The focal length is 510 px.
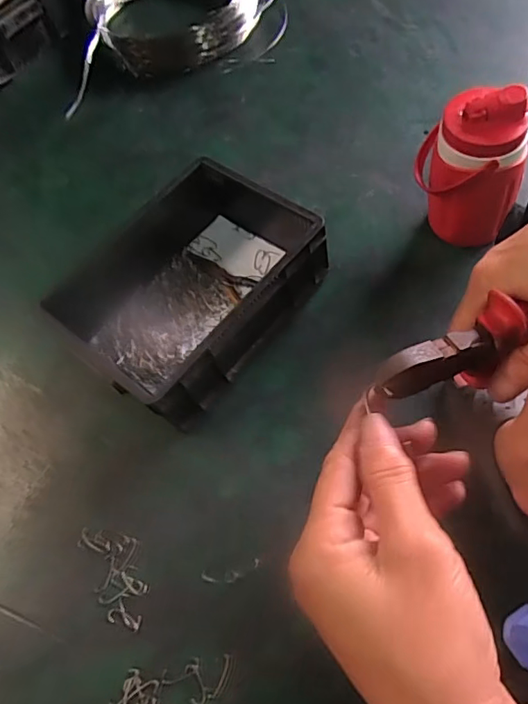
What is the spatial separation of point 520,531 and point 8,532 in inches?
24.20

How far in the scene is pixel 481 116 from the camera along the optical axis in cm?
59.0

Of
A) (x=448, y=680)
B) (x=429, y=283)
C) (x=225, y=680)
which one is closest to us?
(x=448, y=680)

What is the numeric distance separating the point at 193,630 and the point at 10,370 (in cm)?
46.3

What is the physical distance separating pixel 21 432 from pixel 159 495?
23.2cm

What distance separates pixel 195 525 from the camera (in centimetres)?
64.5

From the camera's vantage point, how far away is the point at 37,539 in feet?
2.24

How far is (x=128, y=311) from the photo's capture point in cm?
80.3

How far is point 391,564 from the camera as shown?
169 millimetres

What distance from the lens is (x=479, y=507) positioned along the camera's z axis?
59.6 centimetres

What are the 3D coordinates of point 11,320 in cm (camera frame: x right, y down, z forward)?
(-38.0, -5.0, 85.2)

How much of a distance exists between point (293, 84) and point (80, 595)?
95.4 cm

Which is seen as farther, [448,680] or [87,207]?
[87,207]

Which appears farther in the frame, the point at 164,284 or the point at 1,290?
the point at 1,290

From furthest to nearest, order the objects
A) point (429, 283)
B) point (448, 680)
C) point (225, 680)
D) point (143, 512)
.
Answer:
point (429, 283) → point (143, 512) → point (225, 680) → point (448, 680)

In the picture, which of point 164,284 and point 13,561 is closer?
point 13,561

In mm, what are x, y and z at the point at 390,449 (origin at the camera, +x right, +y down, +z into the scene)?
(53, 39, 201)

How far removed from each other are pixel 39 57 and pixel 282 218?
757 millimetres

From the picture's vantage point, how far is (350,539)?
0.19m

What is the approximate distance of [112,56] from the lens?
108.6 centimetres

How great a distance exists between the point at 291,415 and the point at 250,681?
295 mm

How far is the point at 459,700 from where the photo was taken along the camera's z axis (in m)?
0.15

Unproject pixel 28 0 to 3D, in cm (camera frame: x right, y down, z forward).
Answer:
(-47.9, -73.9, 113.0)
